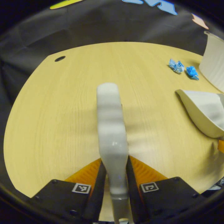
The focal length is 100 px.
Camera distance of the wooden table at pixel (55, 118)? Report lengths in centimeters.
Around 19.9 cm
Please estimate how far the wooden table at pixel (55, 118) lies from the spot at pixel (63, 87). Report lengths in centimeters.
Around 10.6 cm
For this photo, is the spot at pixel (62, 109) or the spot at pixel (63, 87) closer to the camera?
The spot at pixel (62, 109)
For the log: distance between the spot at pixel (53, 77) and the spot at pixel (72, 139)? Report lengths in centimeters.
Around 26.0 cm
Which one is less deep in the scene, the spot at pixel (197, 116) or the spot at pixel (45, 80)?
The spot at pixel (197, 116)
